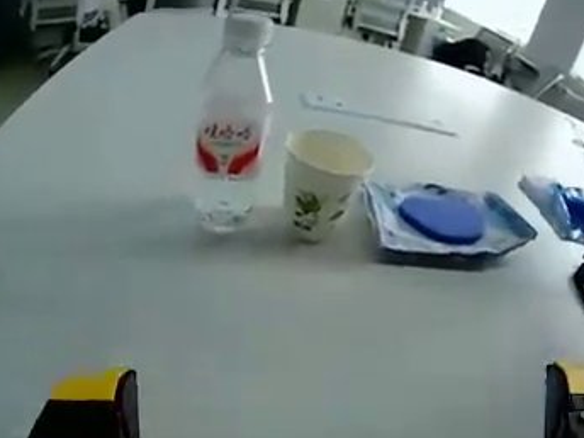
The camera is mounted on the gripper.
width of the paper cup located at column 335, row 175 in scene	6 centimetres.
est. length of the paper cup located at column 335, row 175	9 centimetres.
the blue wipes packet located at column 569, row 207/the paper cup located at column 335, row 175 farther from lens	The blue wipes packet.
